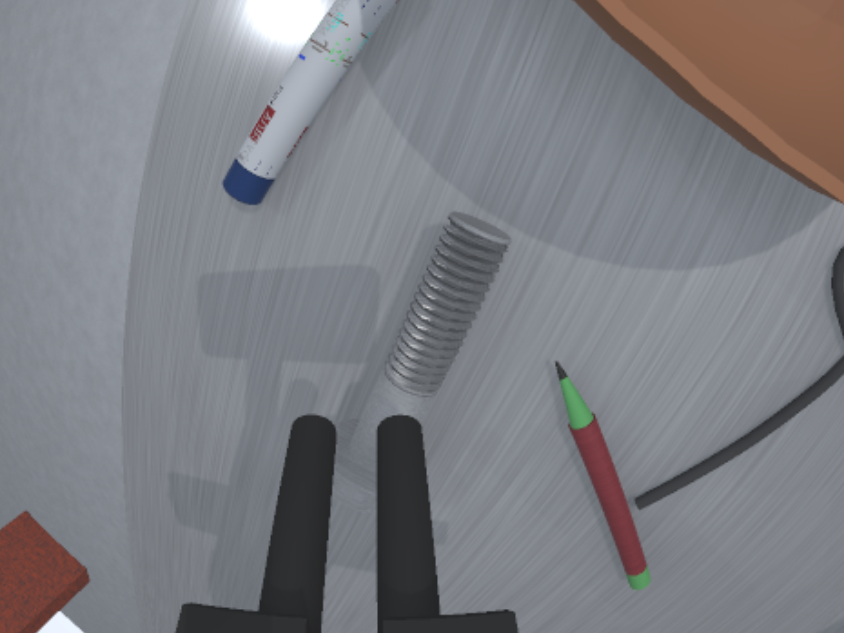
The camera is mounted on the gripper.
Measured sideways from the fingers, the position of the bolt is 0.02 m to the right.
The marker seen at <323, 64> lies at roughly 0.13 m from the camera.
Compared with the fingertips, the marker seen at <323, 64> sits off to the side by 0.01 m to the left.
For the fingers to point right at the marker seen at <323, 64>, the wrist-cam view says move up.
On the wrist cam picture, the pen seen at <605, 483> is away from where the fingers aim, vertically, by 0.04 m down.
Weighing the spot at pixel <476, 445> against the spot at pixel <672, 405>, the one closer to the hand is the spot at pixel <476, 445>.
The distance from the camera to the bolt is 0.13 m.
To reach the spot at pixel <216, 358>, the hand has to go left.
